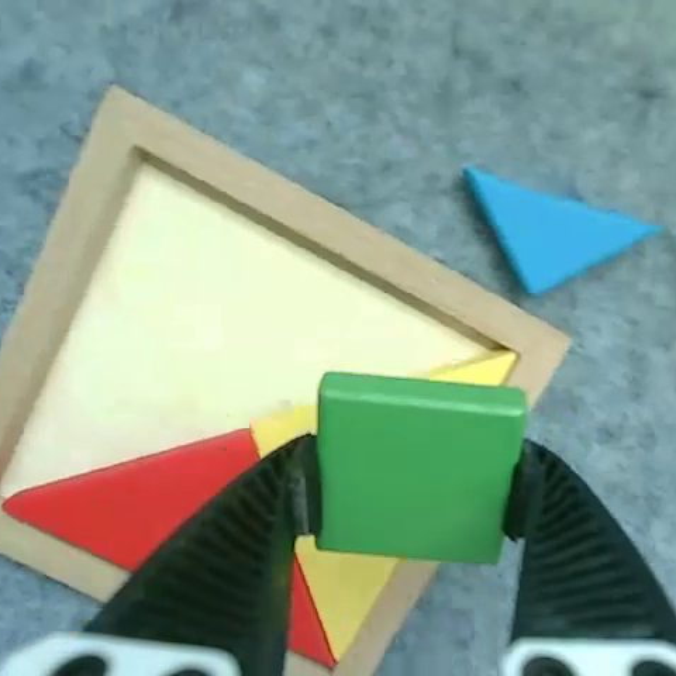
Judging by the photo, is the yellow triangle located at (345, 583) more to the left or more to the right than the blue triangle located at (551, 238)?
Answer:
Left.
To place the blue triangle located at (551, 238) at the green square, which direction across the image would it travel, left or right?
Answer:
Left.
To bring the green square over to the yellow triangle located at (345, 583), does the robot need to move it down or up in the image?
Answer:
Down.
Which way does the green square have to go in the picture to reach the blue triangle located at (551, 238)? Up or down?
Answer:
Up.
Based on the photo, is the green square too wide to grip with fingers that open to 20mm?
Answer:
Yes.
